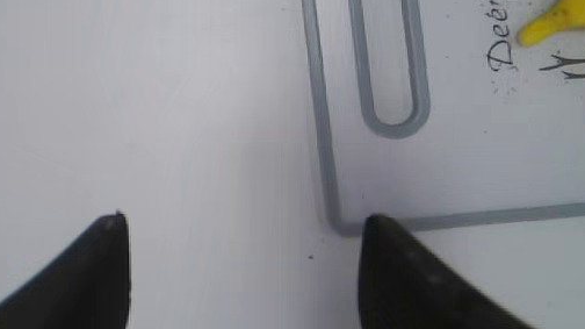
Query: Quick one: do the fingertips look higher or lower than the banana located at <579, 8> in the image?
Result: lower
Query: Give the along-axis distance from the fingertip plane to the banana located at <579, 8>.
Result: 21.3 centimetres
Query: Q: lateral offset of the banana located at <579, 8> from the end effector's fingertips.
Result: right 18.6 centimetres
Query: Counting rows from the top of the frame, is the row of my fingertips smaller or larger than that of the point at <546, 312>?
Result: smaller
